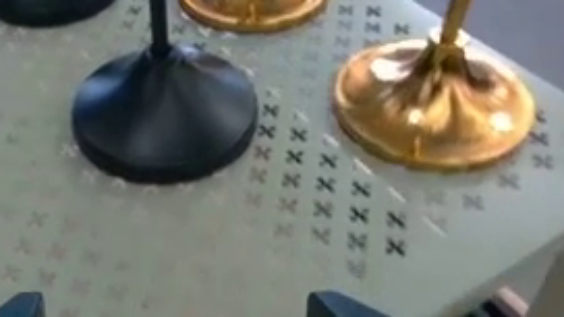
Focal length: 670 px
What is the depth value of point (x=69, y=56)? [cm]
I'd say 27.4 cm.
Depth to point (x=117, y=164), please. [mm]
224 mm, roughly.
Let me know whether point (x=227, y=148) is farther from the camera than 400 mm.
nope
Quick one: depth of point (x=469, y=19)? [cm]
209.3 cm from the camera.
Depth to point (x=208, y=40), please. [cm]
Close to 28.6 cm.
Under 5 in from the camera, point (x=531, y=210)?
nope
